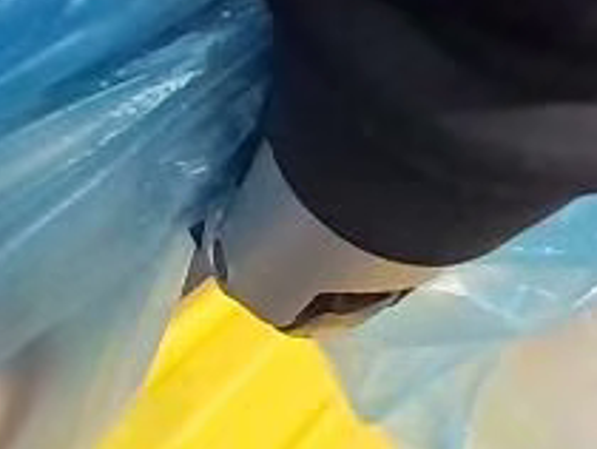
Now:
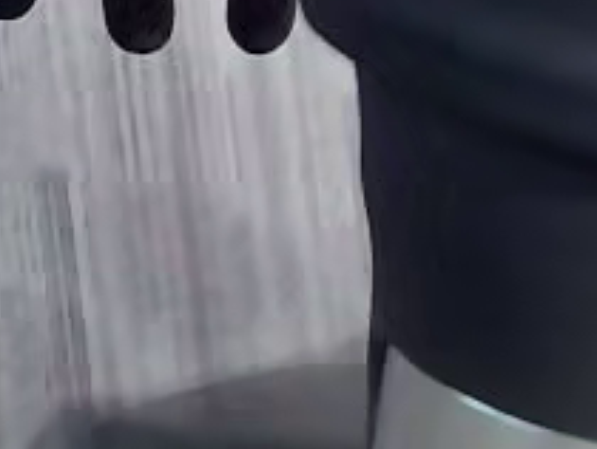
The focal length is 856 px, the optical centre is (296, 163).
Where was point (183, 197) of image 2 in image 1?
out of view
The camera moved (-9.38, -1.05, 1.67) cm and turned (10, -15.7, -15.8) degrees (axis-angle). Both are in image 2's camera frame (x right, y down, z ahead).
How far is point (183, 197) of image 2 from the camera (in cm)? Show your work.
Match in image 1: out of view, so can't triangulate
Depth ≈ 64.4 cm
